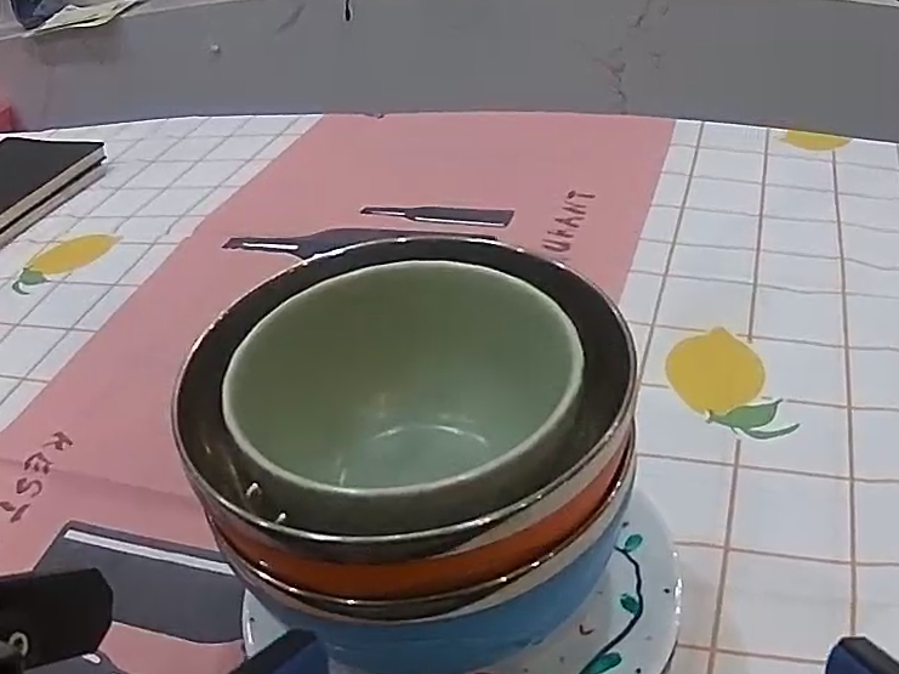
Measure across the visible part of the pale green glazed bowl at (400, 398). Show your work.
True size ≈ 9.5 cm
Edges: (228, 431), (584, 360)
Apparent size = √((584 − 228)² + (431 − 360)²) = 363 px
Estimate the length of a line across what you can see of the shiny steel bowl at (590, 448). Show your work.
True size ≈ 12.2 cm
Edges: (178, 443), (635, 356)
Apparent size = √((635 − 178)² + (443 − 356)²) = 465 px
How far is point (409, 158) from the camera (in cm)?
62.3
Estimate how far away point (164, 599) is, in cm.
32.4
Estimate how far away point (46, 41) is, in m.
1.639
